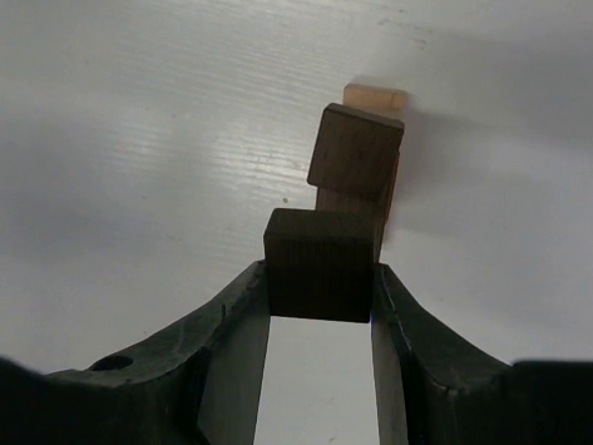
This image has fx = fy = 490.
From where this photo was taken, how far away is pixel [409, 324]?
9.5 cm.
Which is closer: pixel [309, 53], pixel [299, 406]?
Pixel [309, 53].
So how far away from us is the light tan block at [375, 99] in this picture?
24.1 cm.
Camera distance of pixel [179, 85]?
27.6 cm.
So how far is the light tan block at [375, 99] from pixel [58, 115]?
18.7 cm.
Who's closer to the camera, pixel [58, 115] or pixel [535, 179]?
Pixel [535, 179].
